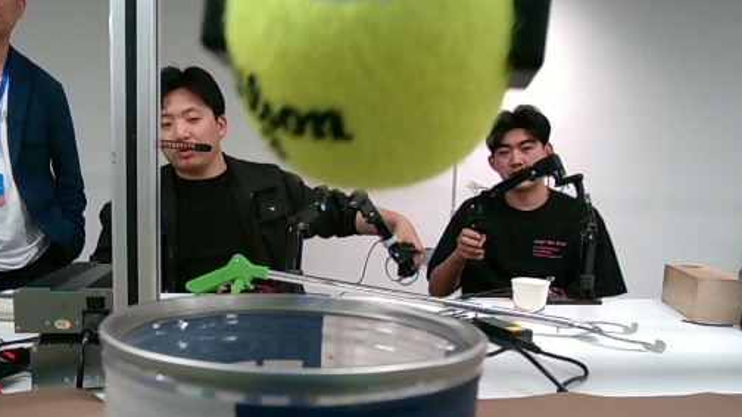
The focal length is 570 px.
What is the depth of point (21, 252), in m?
1.564
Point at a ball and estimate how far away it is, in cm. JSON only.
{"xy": [370, 40], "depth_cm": 15.2}
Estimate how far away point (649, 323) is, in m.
1.142
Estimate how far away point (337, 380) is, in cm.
9.3
